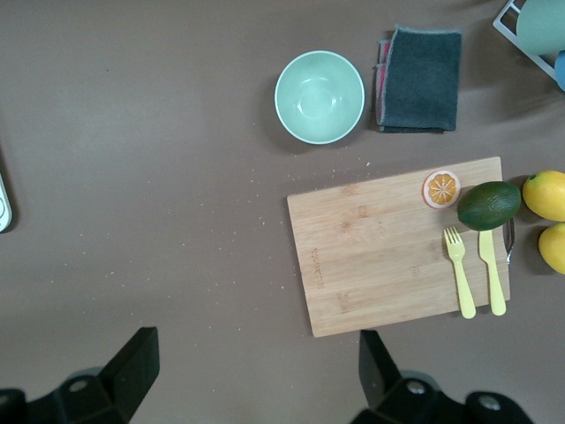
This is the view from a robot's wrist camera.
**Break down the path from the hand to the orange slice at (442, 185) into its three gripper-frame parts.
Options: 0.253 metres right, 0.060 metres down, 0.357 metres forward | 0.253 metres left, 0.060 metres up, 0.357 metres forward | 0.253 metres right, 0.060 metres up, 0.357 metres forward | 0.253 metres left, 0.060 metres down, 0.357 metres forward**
0.253 metres right, 0.060 metres up, 0.357 metres forward

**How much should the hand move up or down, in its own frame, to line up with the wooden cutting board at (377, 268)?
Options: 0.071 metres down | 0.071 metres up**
0.071 metres down

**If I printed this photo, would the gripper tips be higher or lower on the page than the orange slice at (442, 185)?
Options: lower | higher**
lower

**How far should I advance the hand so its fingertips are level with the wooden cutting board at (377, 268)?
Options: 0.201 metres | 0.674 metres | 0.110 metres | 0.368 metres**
0.368 metres

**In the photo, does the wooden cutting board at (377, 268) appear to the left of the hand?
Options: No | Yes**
No

